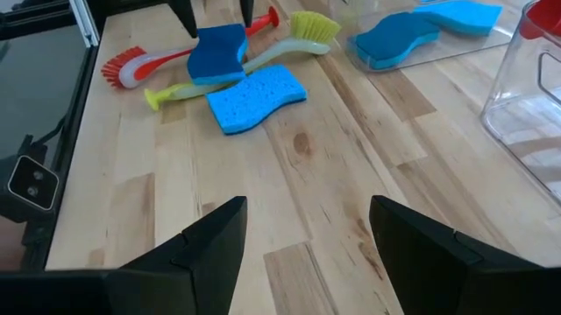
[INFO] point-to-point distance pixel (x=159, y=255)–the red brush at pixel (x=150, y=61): 38.7 cm
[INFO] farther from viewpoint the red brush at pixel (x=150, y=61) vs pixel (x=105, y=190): The red brush at pixel (x=150, y=61)
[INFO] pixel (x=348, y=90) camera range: 34.1 cm
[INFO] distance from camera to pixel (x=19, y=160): 25.0 cm
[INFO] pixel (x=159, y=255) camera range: 6.3 cm
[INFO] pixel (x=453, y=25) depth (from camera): 38.1 cm
